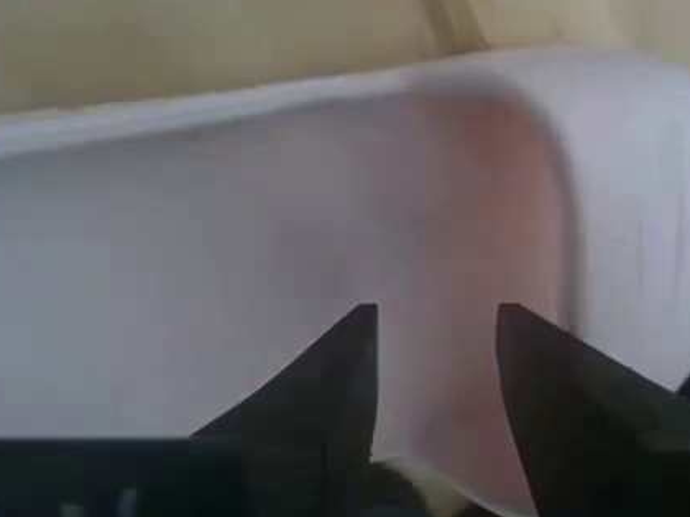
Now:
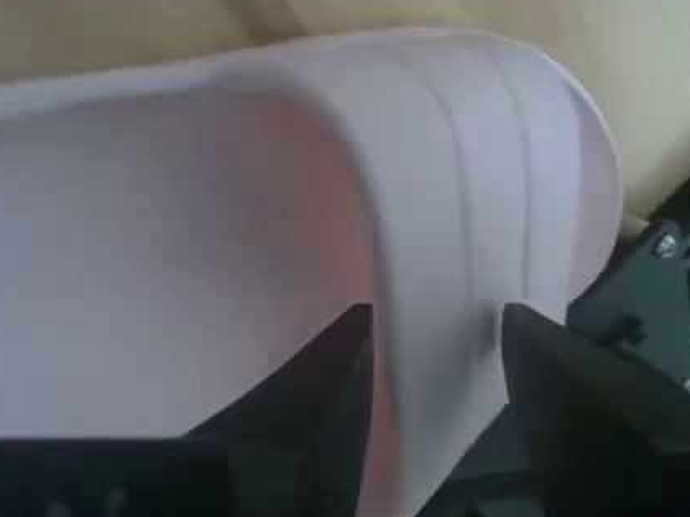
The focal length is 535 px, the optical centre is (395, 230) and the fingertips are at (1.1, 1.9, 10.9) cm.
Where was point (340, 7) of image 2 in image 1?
[515, 17]
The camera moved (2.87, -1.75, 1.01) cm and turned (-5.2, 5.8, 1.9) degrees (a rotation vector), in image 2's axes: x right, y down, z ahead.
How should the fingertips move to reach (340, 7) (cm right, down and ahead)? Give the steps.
Match in image 1: (515, 17)
Lens distortion: small
Without the rotation = (515, 17) rotated by (5.2, -5.8, -1.9) degrees = (455, -40)
Parallax in x = 455 − 340 = 115 px
Pixels from centre = 455 − 395 = 60 px
Depth = (focal length × move right − pixels from centre × move ahead) ÷ parallax = (535 × 2.87 − 60 × 1.01) ÷ 115 = (1535.45 − 60.6) ÷ 115 = 1474.85 ÷ 115 = 12.8 cm
Right of the camera = (x − centre x) × depth ÷ focal length = (340 − 395) × 12.8 ÷ 535 = -1.3 cm
Down from the camera = (y − centre y) × depth ÷ focal length = (7 − 230) × 12.8 ÷ 535 = -5.3 cm
From the fingertips = (right, down, depth) − fingertips = (-1.3, -5.3, 12.8) − (1.1, 1.9, 10.9) = (-2.4, -7.2, 1.9) cm
Between the fingers? no
